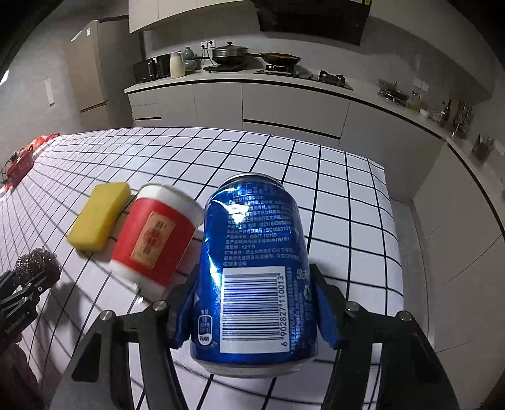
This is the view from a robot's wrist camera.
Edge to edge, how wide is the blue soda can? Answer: 53 millimeters
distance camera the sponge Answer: 166 millimeters
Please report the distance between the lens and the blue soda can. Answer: 72 millimeters
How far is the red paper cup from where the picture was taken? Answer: 137 millimeters
